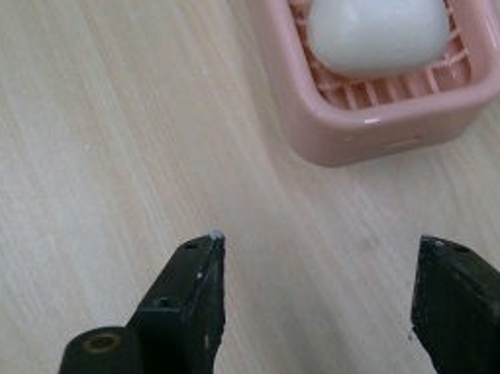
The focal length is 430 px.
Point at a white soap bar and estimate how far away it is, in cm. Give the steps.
Position in the image: (377, 38)
Opposite edges: (308, 39), (448, 39)
Size in pixels = 448 - 308 = 140 px
Physical size: about 4.9 cm
Depth = focal length * physical size / size in pixels = 430 * 4.9 / 140 = 15.1 cm
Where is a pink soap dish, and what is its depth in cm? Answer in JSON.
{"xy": [355, 122], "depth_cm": 14.8}
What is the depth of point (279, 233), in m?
0.172
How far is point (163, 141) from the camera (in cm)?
17.5
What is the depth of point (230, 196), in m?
0.173
